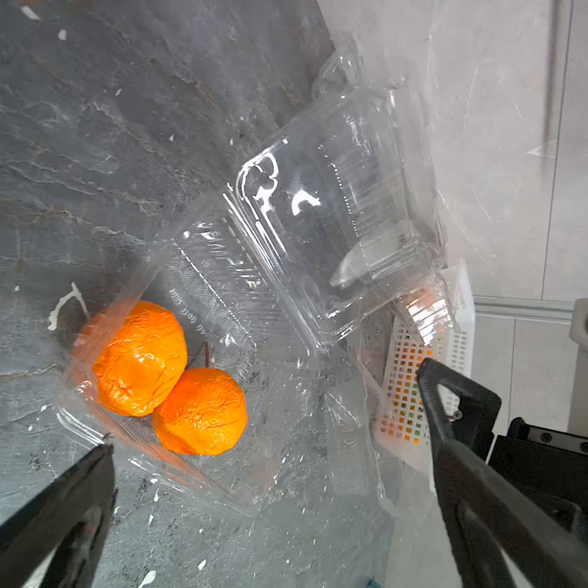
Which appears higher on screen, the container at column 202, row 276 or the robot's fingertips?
The container at column 202, row 276
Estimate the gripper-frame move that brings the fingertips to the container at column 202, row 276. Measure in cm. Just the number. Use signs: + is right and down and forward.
(-5.7, 2.2, 16.3)
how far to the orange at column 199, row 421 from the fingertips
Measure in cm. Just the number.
10.5
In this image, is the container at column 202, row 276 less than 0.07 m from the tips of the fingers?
No
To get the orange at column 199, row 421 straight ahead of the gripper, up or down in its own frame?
down
